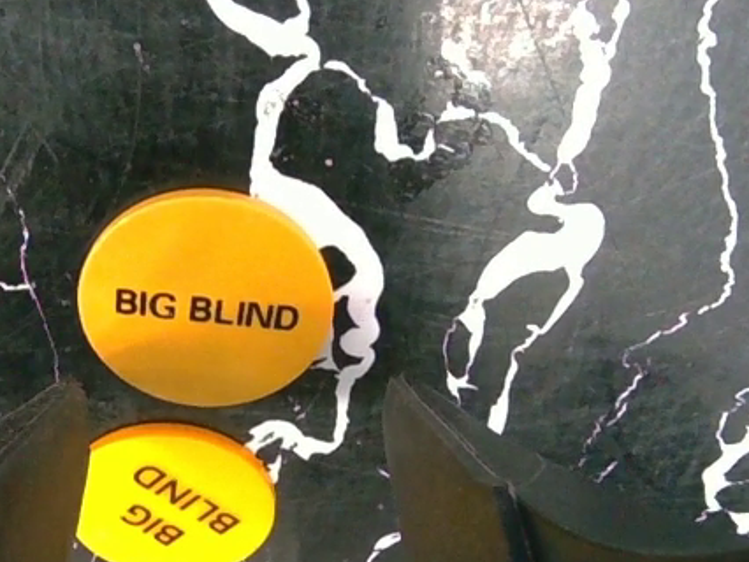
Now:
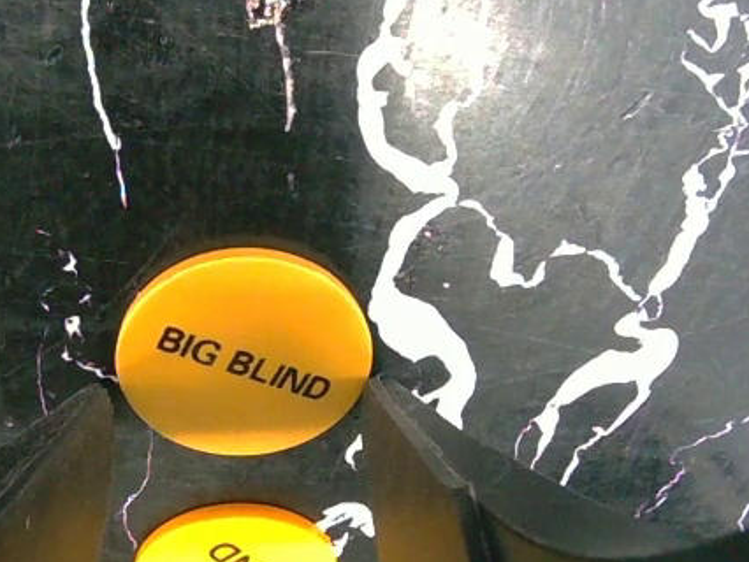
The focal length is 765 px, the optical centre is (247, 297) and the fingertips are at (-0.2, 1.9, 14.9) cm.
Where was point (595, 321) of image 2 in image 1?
[504, 197]
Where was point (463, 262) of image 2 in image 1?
[342, 134]
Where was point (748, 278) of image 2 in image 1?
[670, 137]
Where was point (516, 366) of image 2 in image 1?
[425, 255]
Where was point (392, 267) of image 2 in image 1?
[266, 145]
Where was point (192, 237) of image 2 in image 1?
[50, 122]
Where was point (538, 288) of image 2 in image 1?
[432, 161]
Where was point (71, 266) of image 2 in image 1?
out of view
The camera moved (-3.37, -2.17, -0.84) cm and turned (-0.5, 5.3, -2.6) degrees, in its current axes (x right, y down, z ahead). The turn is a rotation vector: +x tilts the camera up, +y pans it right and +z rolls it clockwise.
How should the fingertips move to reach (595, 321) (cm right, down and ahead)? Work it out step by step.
Same point in image 1: (504, 197)
Lens distortion: small
Corrected for the turn = (504, 197) rotated by (0.5, -5.3, 2.6) degrees = (432, 203)
Shift in x = 432 - 595 = -163 px
Pixels from centre = 432 - 247 = 185 px
Depth = (focal length · move right - pixels from centre · move ahead) / shift = (765 · (-3.37) - 185 · (-0.84)) / (-163) = (-2578.05 - (-155.4)) / (-163) = -2422.65 / (-163) = 14.9 cm
Right of the camera = (x - centre x) · depth / focal length = (595 - 247) · 14.9 / 765 = 6.8 cm
Down from the camera = (y - centre y) · depth / focal length = (321 - 297) · 14.9 / 765 = 0.5 cm
Offset = (right, down, depth) - fingertips = (6.8, 0.5, 14.9) - (-0.2, 1.9, 14.9) = (7.0, -1.4, 0.0) cm
Between the fingers? no
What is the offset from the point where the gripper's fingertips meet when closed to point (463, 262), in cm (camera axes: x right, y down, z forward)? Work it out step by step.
Same point in image 1: (342, 134)
Lens distortion: small
Corrected for the turn = (342, 134) rotated by (0.5, -5.3, 2.6) degrees = (278, 131)
Shift in x = 278 - 463 = -185 px
Pixels from centre = 278 - 247 = 31 px
Depth = (focal length · move right - pixels from centre · move ahead) / shift = (765 · (-3.37) - 31 · (-0.84)) / (-185) = (-2578.05 - (-26.04)) / (-185) = -2552.01 / (-185) = 13.8 cm
Right of the camera = (x - centre x) · depth / focal length = (463 - 247) · 13.8 / 765 = 3.9 cm
Down from the camera = (y - centre y) · depth / focal length = (262 - 297) · 13.8 / 765 = -0.6 cm
Offset = (right, down, depth) - fingertips = (3.9, -0.6, 13.8) - (-0.2, 1.9, 14.9) = (4.1, -2.5, -1.1) cm
Between the fingers? no
